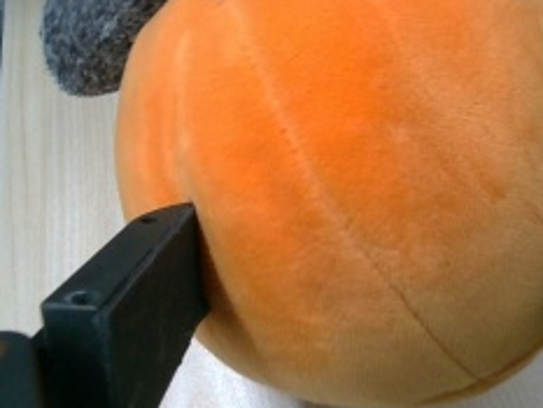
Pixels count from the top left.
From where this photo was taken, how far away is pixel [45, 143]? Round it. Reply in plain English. Relative to the camera, pixel [45, 143] sits at a depth of 22 centimeters.
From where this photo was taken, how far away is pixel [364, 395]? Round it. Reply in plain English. Relative to the camera, pixel [364, 395] sits at a depth of 10 centimeters.
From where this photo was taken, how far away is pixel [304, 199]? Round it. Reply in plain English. Relative to the camera, pixel [304, 199] sits at a depth of 8 centimeters.
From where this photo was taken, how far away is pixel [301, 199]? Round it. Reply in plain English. Relative to the camera, pixel [301, 199] sits at a depth of 8 centimeters.
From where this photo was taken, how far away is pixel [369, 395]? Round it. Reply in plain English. Relative to the camera, pixel [369, 395] sits at a depth of 10 centimeters.
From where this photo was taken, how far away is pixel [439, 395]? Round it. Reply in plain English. Relative to the camera, pixel [439, 395] sits at a depth of 10 centimeters.
